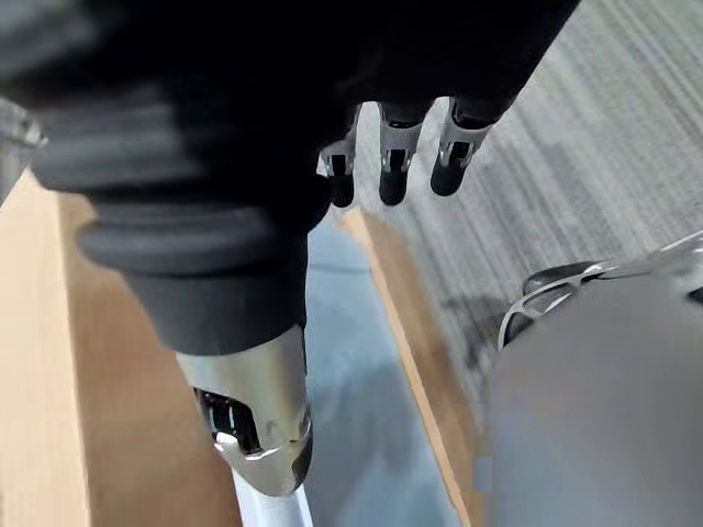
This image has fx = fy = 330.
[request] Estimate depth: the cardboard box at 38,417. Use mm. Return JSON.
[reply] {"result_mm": 145}
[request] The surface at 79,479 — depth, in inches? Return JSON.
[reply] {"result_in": 5.2}
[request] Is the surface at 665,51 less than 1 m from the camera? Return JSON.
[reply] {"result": true}
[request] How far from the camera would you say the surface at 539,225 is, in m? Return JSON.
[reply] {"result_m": 0.533}
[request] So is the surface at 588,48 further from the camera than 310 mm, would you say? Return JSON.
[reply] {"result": true}
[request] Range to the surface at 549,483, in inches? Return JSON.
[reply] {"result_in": 5.3}
